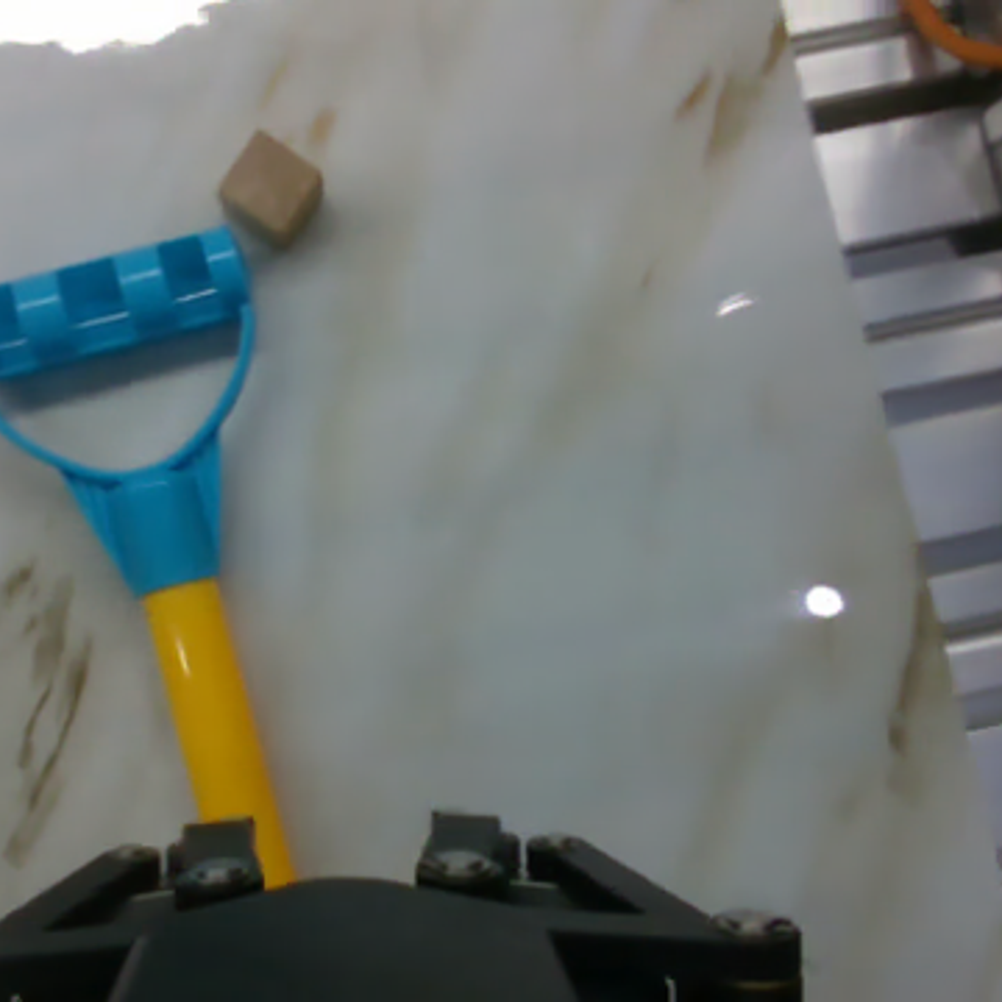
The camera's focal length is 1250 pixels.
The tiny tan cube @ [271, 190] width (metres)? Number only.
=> 0.022
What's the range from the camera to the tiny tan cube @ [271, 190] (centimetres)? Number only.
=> 31.2
